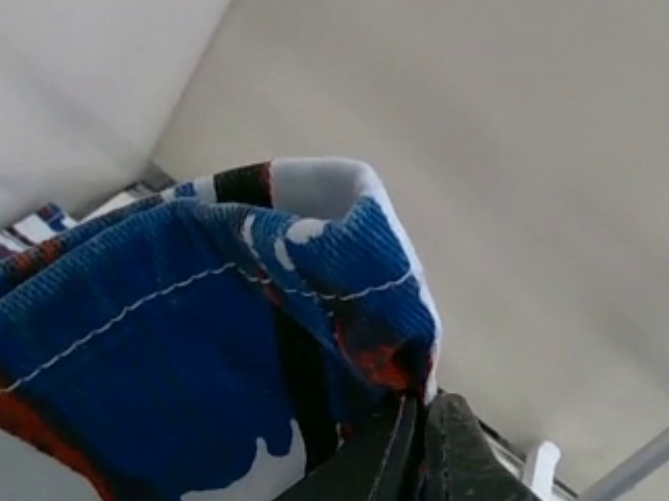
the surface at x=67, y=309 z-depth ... 140 mm
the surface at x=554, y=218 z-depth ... 837 mm
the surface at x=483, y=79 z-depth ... 800 mm
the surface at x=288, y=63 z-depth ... 844 mm
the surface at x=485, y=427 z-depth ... 950 mm
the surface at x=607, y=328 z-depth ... 870 mm
